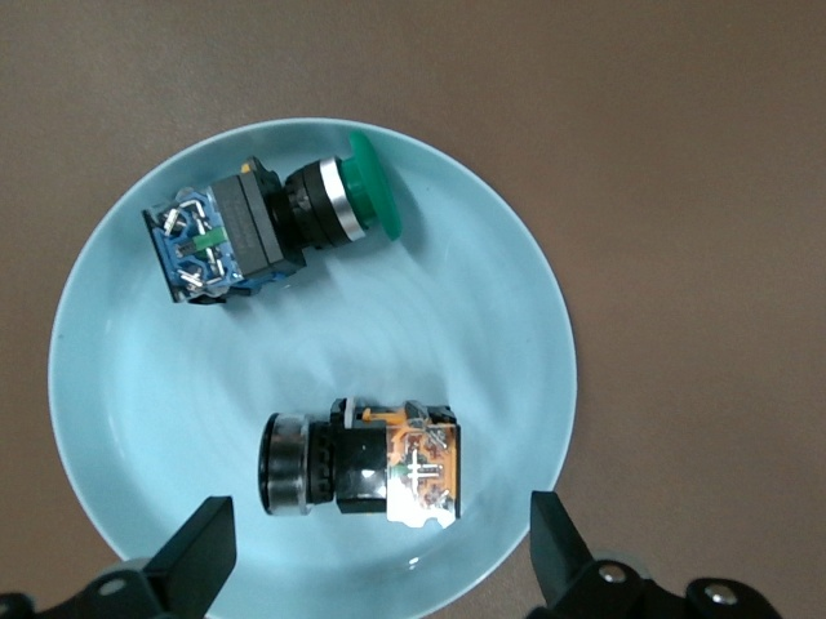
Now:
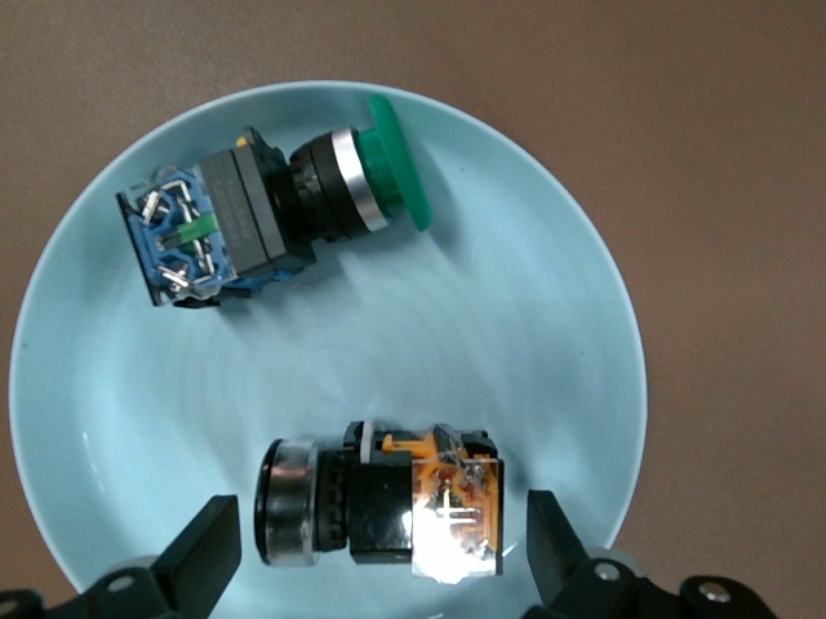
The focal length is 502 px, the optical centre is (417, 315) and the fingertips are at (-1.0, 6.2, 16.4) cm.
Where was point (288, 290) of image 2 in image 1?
[282, 290]
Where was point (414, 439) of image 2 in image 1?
[389, 412]
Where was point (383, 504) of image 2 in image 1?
[363, 462]
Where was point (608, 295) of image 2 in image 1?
[546, 294]
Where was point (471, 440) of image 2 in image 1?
[436, 412]
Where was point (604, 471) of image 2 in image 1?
[543, 435]
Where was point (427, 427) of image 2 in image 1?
[400, 403]
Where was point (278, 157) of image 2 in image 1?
[274, 180]
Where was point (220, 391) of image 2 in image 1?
[225, 374]
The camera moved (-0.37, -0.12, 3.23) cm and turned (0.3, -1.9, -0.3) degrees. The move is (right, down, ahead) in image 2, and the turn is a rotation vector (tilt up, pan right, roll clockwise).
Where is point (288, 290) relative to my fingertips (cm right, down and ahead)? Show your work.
Match in image 1: (282, 290)
Lens distortion: small
With the camera's turn undone = (282, 290) rotated by (-0.3, 1.9, 0.3) degrees = (300, 292)
Shift in x = 300 - 288 = 12 px
Pixels from centre = 300 - 417 = -117 px
Depth = (focal length · move right - pixels from centre · move ahead) / shift = (502 · (-0.37) - (-117) · 3.23) / 12 = (-185.74 - (-377.91)) / 12 = 192.17 / 12 = 16.0 cm
Right of the camera = (x - centre x) · depth / focal length = (288 - 417) · 16.0 / 502 = -4.1 cm
Down from the camera = (y - centre y) · depth / focal length = (290 - 315) · 16.0 / 502 = -0.8 cm
From the fingertips = (right, down, depth) - fingertips = (-4.1, -0.8, 16.0) - (-1.0, 6.2, 16.4) = (-3.1, -7.0, -0.4) cm
Between the fingers? no
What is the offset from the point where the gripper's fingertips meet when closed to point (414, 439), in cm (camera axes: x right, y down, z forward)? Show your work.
Match in image 1: (389, 412)
Lens distortion: small
With the camera's turn undone = (389, 412) rotated by (-0.3, 1.9, 0.3) degrees = (405, 414)
Shift in y = 414 - 439 = -25 px
Pixels from centre = 414 - 315 = 99 px
Depth = (focal length · move down - pixels from centre · move ahead) / shift = (502 · (-0.12) - 99 · 3.23) / (-25) = (-60.24 - 319.77) / (-25) = -380.01 / (-25) = 15.2 cm
Right of the camera = (x - centre x) · depth / focal length = (414 - 417) · 15.2 / 502 = -0.1 cm
Down from the camera = (y - centre y) · depth / focal length = (439 - 315) · 15.2 / 502 = 3.8 cm
From the fingertips = (right, down, depth) - fingertips = (-0.1, 3.8, 15.2) - (-1.0, 6.2, 16.4) = (0.9, -2.4, -1.2) cm
Between the fingers? no
